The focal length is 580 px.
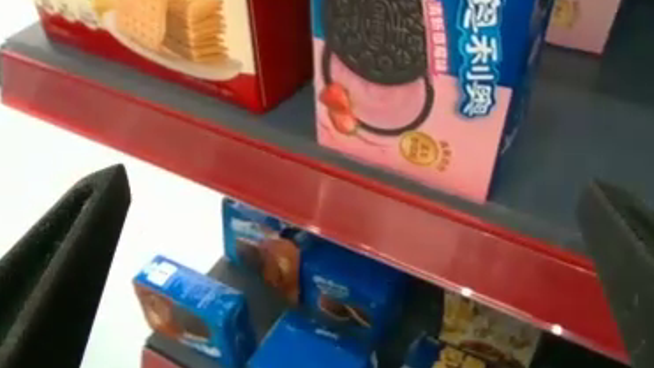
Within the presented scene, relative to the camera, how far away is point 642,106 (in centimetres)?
33.0

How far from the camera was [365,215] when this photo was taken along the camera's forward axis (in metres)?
0.293

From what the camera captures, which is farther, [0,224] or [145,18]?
[0,224]

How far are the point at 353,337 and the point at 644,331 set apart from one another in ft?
1.845

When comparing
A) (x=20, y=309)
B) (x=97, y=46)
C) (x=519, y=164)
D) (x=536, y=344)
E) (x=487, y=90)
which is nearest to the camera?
(x=20, y=309)

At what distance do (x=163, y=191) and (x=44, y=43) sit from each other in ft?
3.958

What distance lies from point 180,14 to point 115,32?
0.065 m

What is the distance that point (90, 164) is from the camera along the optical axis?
5.356 feet

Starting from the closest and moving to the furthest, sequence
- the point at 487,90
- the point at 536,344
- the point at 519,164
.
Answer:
the point at 487,90, the point at 519,164, the point at 536,344

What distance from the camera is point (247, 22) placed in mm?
296

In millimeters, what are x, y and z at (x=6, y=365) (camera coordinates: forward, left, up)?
(77, 45, -25)

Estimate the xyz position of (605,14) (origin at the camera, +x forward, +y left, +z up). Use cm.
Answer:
(35.4, -16.7, 10.0)

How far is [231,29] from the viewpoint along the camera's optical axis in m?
0.302

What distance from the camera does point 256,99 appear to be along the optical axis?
32.5 cm

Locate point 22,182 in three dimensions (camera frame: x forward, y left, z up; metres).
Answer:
(1.564, 0.846, 0.004)

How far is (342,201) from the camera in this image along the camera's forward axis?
29.7cm

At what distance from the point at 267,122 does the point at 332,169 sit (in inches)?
2.09

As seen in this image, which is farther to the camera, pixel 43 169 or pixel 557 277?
pixel 43 169

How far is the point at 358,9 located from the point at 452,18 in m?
0.041

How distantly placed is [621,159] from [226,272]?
0.531 m

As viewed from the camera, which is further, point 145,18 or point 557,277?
point 145,18

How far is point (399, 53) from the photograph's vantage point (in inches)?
9.71

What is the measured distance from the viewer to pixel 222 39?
0.310 metres
